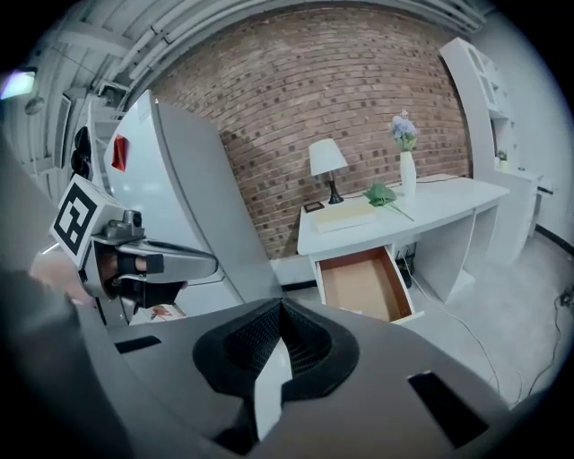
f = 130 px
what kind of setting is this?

Indoor room with a brick wall

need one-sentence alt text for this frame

Fisheye view from a gripper camera of a white desk with an open drawer in front of a brick wall.

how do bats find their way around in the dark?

Most bats use echolocation, making high-pitched calls and listening for the echoes.

Which one is closer up, the spot at (x=220, y=324) or the spot at (x=311, y=253)?

spot at (x=220, y=324)

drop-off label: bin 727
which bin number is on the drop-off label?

Bin 727

Please tell me the depth of the lamp near (x=327, y=165) as seen from the camera. Use inches. Leave out the unit.

25.1

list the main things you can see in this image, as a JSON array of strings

["brick wall", "white desk", "open drawer", "table lamp", "white vase with flowers", "green leafy item", "white cabinet or fridge", "white shelf unit", "gripper with black and white marker", "cables"]

